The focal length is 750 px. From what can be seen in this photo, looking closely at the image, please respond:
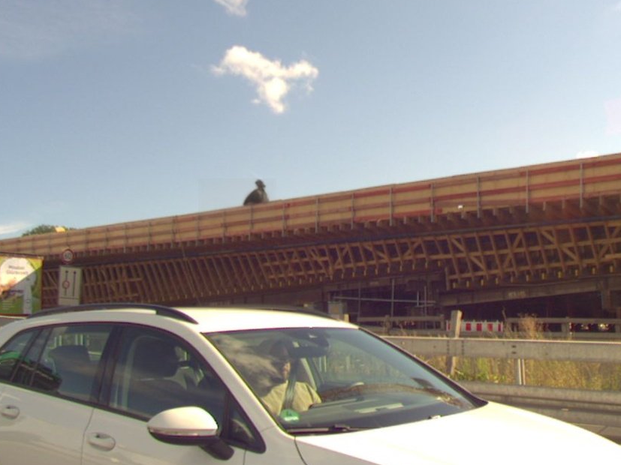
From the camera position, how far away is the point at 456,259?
93.6 feet

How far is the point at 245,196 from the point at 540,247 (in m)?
13.1

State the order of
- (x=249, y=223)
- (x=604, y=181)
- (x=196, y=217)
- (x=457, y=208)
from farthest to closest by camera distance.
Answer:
(x=196, y=217) > (x=249, y=223) > (x=457, y=208) > (x=604, y=181)

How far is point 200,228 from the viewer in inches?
1372

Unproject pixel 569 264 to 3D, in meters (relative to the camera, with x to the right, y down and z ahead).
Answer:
(9.09, 1.08, 25.88)

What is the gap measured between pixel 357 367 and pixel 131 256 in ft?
116

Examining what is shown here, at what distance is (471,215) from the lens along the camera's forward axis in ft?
85.9

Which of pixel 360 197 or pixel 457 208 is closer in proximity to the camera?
pixel 457 208

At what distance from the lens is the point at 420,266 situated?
1181 inches

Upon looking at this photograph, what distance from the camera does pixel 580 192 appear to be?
23.3m

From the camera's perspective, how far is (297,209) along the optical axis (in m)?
31.0

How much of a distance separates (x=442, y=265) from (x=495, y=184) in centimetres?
480

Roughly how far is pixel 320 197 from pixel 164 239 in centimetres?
982

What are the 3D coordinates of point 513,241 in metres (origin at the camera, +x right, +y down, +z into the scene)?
(7.72, 0.35, 28.24)

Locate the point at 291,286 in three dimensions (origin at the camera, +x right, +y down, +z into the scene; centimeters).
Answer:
(-83, 239, 3394)

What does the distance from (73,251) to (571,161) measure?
1097 inches

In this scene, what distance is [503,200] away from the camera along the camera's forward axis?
24890 mm

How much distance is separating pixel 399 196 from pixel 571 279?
679 centimetres

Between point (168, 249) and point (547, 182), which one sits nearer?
point (547, 182)

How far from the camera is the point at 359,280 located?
32.5 meters

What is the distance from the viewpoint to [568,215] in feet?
82.7

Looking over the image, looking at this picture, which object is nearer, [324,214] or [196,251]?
[324,214]

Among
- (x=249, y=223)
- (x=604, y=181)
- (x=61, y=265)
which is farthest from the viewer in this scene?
(x=61, y=265)
